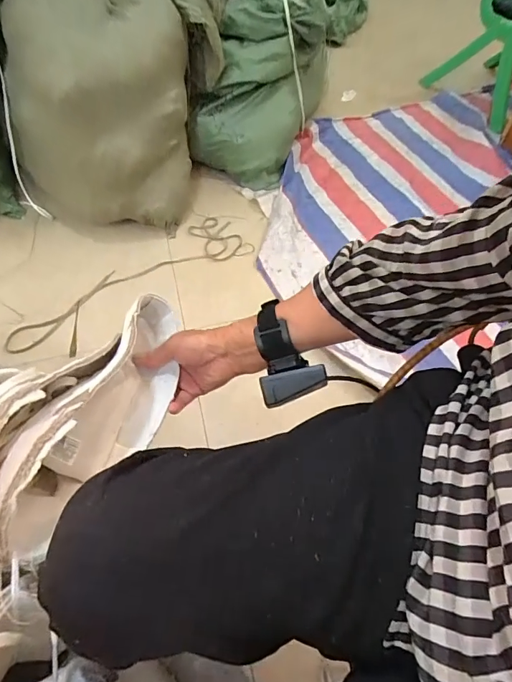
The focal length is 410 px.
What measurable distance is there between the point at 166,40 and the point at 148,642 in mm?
912

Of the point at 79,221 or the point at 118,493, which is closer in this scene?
the point at 118,493

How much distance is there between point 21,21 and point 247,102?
492 millimetres

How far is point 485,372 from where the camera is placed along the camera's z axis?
341mm

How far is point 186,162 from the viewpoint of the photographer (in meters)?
1.007

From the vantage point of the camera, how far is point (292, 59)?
0.964 meters

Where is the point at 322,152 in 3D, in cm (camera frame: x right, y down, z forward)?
(18.9, -53.8, 112.8)

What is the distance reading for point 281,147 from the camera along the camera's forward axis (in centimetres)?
110.8

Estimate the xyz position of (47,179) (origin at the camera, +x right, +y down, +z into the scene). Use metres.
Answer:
(-0.489, -0.381, 0.938)

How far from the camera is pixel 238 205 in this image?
3.507 ft

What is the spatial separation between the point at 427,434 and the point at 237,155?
0.954 meters

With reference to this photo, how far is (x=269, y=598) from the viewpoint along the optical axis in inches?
10.51

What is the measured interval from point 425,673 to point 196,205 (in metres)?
1.010

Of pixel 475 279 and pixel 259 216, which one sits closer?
pixel 475 279

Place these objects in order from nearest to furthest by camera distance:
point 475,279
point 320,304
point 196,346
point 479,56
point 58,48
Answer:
point 475,279 < point 320,304 < point 196,346 < point 58,48 < point 479,56

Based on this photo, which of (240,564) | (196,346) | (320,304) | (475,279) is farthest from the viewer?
(196,346)

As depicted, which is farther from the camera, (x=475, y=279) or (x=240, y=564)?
(x=475, y=279)

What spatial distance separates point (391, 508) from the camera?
0.940ft

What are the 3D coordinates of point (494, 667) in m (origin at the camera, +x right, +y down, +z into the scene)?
(0.127, 0.172, 0.233)

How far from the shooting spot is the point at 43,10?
74.0 cm

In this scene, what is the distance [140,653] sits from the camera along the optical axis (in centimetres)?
25.5

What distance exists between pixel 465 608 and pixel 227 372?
28.0 centimetres

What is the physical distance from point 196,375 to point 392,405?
0.711 feet
